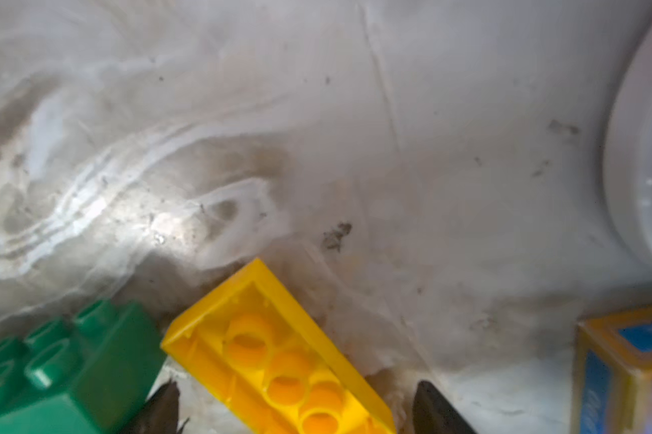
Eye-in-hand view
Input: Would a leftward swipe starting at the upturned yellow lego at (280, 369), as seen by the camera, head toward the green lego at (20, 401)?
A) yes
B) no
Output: A)
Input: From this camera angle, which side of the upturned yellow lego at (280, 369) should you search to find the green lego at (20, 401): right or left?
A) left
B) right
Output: A)
